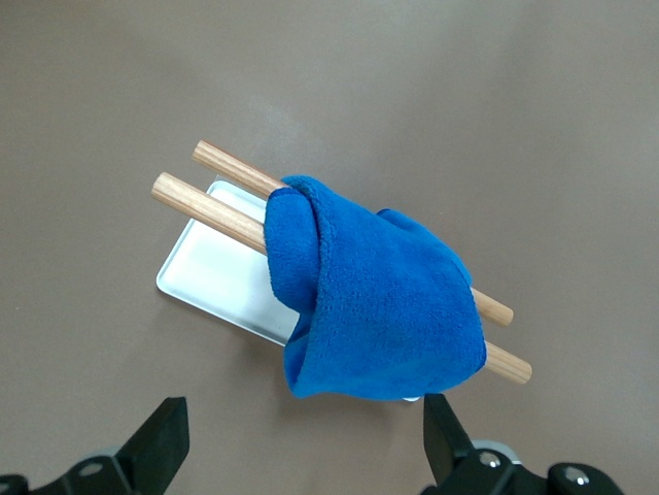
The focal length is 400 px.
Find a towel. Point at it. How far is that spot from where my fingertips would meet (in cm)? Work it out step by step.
Where the fingertips would meet: pixel (307, 403), depth ≈ 16.4 cm
Towel: pixel (387, 330), depth ≈ 21.3 cm
Ahead = object depth − fingertip depth = 21.3 − 16.4 = 4.9 cm
Right of the fingertips ≈ 4.0 cm
Down from the fingertips ≈ -2.0 cm
Straight-line distance = √(ahead² + right² + down²) = √(4.9² + 4.0² + (-2.0)²) = 6.6 cm
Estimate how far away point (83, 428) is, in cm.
27.7
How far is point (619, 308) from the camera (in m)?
0.435
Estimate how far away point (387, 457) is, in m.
0.327
